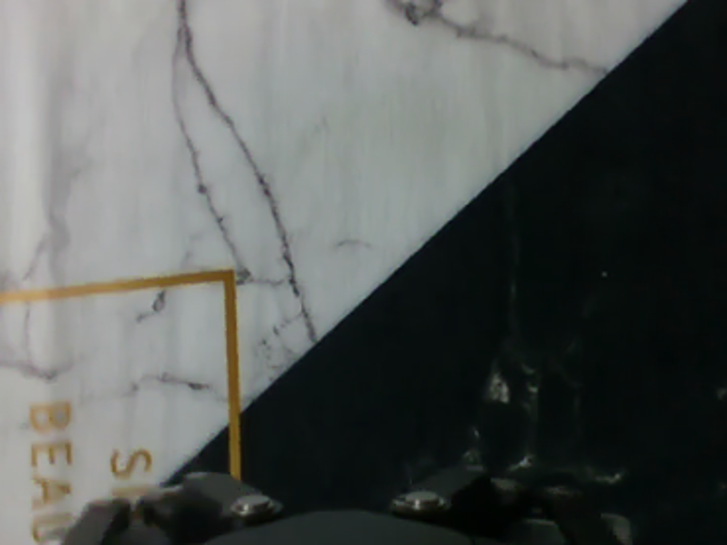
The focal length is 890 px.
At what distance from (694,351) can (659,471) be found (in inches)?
2.38

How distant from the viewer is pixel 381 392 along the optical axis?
428mm

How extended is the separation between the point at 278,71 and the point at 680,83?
0.627 feet

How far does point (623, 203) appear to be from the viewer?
16.80 inches

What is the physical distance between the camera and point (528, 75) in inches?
16.56

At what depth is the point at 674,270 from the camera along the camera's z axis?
43.0 centimetres

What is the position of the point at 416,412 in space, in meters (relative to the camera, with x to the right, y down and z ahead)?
(0.025, 0.067, 0.430)

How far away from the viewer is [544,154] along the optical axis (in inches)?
16.69

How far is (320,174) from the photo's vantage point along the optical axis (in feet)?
1.377

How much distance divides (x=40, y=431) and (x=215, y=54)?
7.70 inches

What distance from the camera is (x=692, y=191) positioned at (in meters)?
0.427

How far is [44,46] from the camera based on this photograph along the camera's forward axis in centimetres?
41.0

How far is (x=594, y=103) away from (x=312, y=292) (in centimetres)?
16.2

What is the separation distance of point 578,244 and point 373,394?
4.78 inches

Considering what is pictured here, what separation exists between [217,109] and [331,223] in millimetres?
76

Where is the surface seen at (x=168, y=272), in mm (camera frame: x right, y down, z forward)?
(-92, 0, 419)

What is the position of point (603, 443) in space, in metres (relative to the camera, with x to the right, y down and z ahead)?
(0.116, 0.082, 0.435)

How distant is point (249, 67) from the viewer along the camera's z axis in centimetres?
41.5
